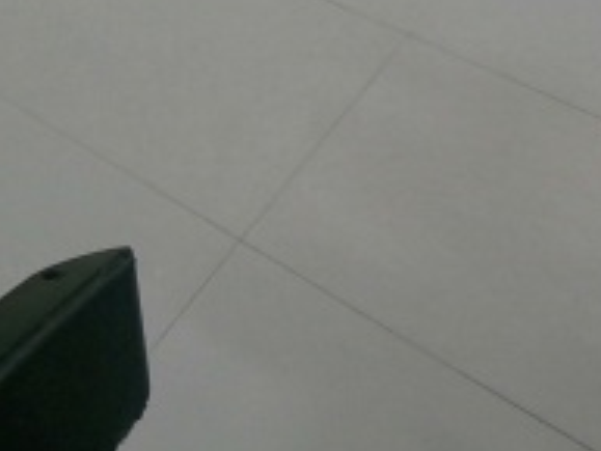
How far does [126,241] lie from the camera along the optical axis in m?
0.217

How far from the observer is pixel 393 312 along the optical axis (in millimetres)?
187

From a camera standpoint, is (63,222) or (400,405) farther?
(63,222)

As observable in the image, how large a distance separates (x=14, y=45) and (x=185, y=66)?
0.068 meters

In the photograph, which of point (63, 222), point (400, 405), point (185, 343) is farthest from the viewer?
point (63, 222)

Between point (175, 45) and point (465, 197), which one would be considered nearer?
point (465, 197)

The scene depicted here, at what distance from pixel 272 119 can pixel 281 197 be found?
0.030 meters

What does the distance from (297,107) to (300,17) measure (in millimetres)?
40

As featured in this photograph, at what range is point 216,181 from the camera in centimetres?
22.0

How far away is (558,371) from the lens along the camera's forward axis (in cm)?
17.0

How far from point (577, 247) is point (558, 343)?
0.097 ft

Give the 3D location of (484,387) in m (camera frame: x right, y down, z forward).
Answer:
(0.049, 0.043, 0.173)

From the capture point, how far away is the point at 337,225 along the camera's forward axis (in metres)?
0.204

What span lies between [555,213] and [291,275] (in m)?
0.080

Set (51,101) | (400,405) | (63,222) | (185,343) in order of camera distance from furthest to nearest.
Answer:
(51,101)
(63,222)
(185,343)
(400,405)

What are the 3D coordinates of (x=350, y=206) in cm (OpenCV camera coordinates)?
(1.6, -0.6, 20.6)

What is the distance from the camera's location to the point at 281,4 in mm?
251

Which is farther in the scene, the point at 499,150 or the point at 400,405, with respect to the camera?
the point at 499,150

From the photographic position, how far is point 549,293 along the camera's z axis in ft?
0.590

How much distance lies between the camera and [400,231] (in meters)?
0.198

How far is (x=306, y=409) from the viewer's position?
18.0cm

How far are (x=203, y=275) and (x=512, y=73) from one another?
118 mm

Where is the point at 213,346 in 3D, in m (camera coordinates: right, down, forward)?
(-0.023, 0.034, 0.194)
